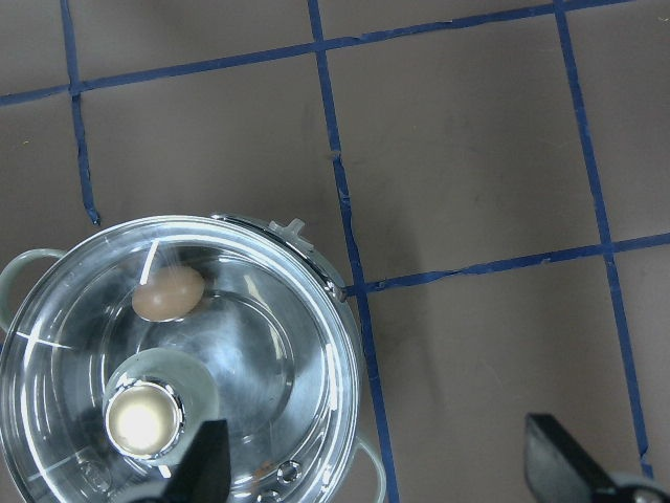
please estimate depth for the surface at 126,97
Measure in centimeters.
Close to 46.6 cm.
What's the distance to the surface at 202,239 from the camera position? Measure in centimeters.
About 33.3 cm from the camera.
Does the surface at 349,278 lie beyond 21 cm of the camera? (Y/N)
Y
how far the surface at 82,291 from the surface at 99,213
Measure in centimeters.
Looks like 14.3 cm.
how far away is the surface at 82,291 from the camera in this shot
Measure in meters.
I'd say 0.343 m.
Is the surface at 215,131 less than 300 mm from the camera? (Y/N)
N
